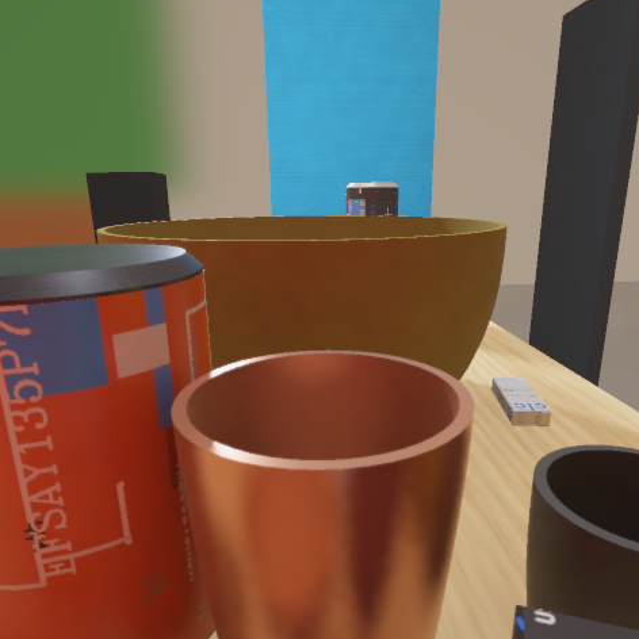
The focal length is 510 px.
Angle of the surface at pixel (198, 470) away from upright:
3 deg
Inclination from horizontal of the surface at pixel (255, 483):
88 deg
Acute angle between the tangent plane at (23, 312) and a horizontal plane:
89 deg
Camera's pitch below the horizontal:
14 deg
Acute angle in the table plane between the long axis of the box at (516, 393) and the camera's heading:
7 deg
